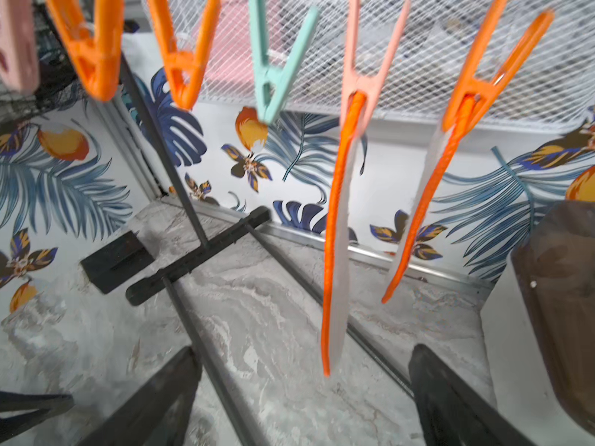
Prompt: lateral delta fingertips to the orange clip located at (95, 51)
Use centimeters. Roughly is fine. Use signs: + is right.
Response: -10

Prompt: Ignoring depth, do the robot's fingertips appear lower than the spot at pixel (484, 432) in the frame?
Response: no

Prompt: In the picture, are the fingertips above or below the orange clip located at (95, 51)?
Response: below

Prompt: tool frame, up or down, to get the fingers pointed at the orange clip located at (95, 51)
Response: up

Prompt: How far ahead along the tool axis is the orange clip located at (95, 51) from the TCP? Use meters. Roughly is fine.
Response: 0.08

